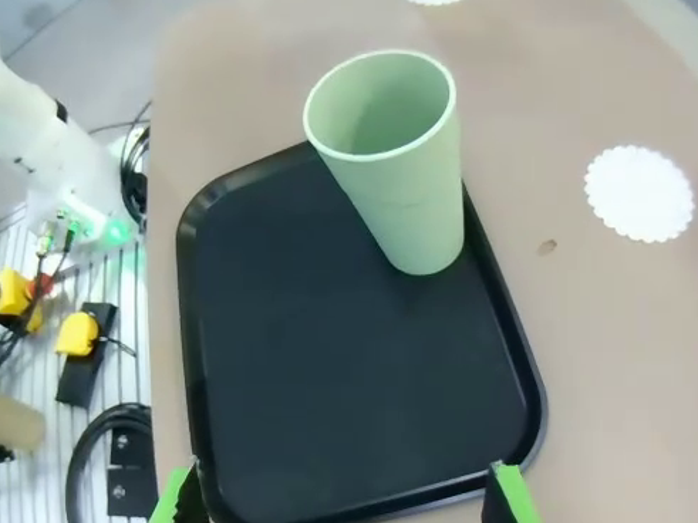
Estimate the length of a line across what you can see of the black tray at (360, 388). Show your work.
Actual size ≈ 26.3 cm
Edges: (185, 370), (505, 290)
Size in the image = √((505 − 185)² + (370 − 290)²) = 330 px
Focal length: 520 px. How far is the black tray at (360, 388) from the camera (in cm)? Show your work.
Depth = focal length × actual size / size in the image = 520 × 26.3 / 330 = 41.4 cm
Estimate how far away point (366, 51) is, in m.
0.51
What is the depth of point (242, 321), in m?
0.43
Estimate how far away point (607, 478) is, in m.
0.30
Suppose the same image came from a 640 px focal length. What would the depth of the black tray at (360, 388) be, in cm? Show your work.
Depth = focal length × actual size / size in the image = 640 × 26.3 / 330 = 51.0 cm
